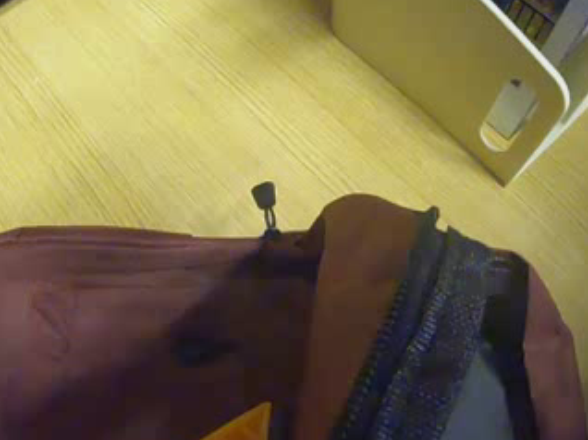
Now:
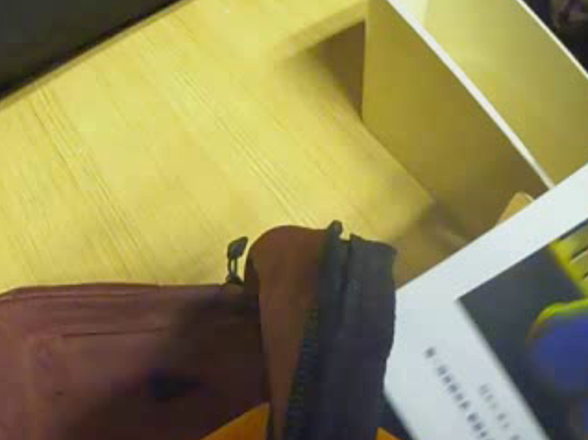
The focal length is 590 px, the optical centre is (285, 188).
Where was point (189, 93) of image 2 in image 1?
[149, 19]
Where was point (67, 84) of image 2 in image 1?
[19, 19]
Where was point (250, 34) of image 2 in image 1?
out of view
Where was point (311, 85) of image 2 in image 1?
[278, 4]
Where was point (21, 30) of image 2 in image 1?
out of view
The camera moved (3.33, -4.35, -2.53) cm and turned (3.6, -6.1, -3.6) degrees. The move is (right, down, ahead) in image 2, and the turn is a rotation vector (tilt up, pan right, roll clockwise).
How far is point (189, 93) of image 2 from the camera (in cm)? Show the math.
In image 1: (149, 19)
Lens distortion: too large to triangulate
Estimated depth ≈ 54.3 cm
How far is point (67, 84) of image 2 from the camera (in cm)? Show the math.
In image 1: (19, 19)
Lens distortion: too large to triangulate
Estimated depth ≈ 55.7 cm
